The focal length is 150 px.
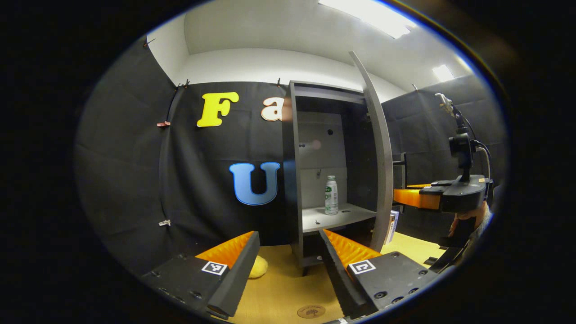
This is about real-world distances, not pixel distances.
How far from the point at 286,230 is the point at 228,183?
533 mm

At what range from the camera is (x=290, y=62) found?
1.18m

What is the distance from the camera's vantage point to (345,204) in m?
0.73

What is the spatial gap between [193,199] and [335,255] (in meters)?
0.93

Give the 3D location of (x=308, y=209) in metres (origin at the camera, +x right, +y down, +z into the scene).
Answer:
(0.120, 0.279, 0.722)

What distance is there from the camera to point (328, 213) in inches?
24.07

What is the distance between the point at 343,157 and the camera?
0.81 metres

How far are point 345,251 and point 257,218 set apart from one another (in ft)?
2.86

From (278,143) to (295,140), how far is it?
1.681 ft

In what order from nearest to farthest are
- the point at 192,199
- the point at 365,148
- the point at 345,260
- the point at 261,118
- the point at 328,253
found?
the point at 345,260 → the point at 328,253 → the point at 365,148 → the point at 192,199 → the point at 261,118

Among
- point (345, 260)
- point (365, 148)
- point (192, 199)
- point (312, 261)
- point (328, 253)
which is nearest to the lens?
point (345, 260)

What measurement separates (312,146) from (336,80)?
104.8cm

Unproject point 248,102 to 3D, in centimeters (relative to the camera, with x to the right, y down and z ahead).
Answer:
(-28.5, -51.4, 95.8)

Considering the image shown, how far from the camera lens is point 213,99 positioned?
0.87 m

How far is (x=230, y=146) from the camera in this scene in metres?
0.88

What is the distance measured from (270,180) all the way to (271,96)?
29.29 inches

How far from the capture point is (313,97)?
0.55 meters

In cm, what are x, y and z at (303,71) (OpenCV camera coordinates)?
(17.9, -106.2, 118.0)

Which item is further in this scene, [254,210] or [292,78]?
[292,78]

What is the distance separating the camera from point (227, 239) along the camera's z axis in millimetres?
794

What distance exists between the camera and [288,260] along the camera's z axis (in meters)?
0.65

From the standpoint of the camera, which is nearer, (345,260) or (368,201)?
(345,260)

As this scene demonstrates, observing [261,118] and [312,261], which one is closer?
[312,261]
